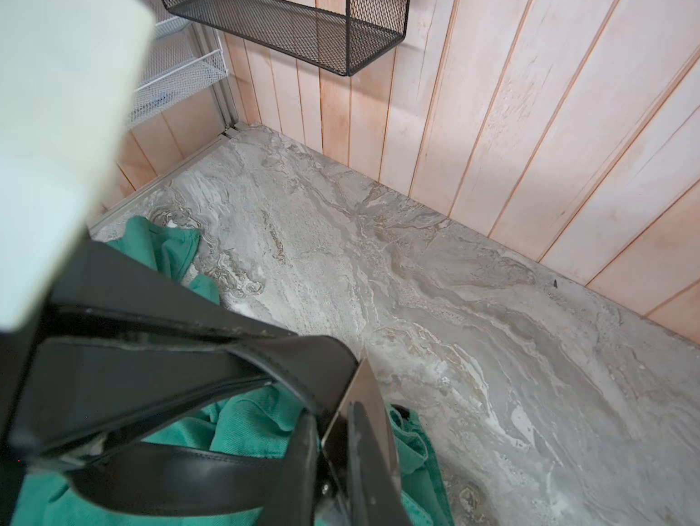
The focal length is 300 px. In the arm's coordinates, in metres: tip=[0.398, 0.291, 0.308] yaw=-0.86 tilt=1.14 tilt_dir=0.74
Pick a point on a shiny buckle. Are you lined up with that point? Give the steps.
Shiny buckle: at (359, 405)
Going straight down, the gripper lands at: (353, 486)
Gap right in the image ≈ 0.006 m
Gap up in the image ≈ 0.003 m
Image right, in the arm's axes = (cos(yaw), sin(yaw)) = (cos(-0.86), sin(-0.86)) = (0.652, -0.758)
Image up, in the arm's axes = (-sin(yaw), cos(yaw)) = (0.758, 0.652)
Move = gap right × image right + gap up × image up = 0.006 × (0.652, -0.758) + 0.003 × (0.758, 0.652) = (0.006, -0.003) m
Goal = tip + move = (0.398, 0.291) + (0.006, -0.003) = (0.404, 0.288) m
Length of the move = √(0.006² + (-0.003)²) = 0.007 m
Lined up (within 0.02 m)? 0.007 < 0.02, so yes
